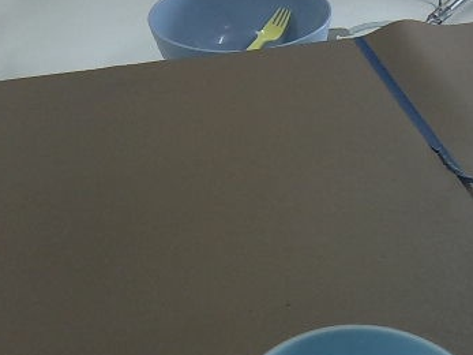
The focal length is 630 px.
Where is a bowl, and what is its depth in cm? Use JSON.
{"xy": [210, 17], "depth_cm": 74.2}
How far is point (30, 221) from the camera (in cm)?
41.1
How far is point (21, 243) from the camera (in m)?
0.395
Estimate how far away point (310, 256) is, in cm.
38.6
